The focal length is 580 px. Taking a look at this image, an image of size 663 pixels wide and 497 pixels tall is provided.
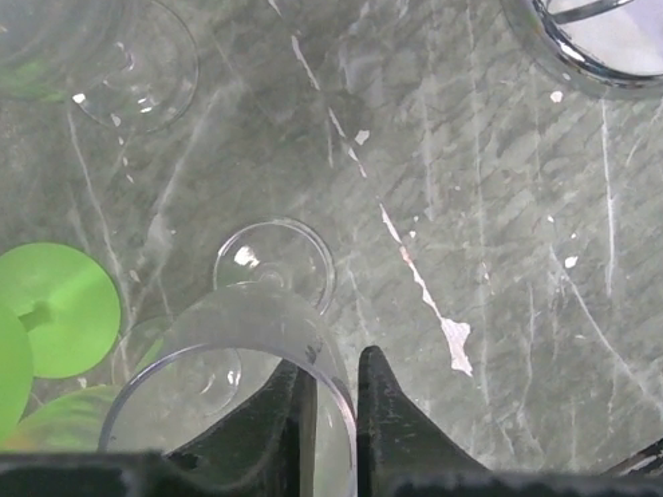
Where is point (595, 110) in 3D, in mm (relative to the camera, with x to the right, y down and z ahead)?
(150, -78, 323)

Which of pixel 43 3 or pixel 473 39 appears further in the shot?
pixel 473 39

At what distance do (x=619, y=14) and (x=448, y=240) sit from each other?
154mm

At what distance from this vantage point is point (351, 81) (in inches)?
12.39

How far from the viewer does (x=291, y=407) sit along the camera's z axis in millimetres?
96

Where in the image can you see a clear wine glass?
[231, 346]

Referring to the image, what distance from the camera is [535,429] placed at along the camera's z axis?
1.120 ft

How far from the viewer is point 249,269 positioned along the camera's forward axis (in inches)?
12.70

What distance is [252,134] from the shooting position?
0.315 m

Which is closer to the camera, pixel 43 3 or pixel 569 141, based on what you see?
pixel 43 3

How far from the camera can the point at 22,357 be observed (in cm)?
21.0

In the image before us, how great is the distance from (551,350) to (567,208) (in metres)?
0.085

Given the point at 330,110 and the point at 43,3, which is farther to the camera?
the point at 330,110

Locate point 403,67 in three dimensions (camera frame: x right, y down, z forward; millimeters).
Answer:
(40, -97, 315)

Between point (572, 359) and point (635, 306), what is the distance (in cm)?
5.0

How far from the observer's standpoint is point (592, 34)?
314mm

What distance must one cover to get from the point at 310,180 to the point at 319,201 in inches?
0.50

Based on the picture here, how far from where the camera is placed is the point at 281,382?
11.0 centimetres
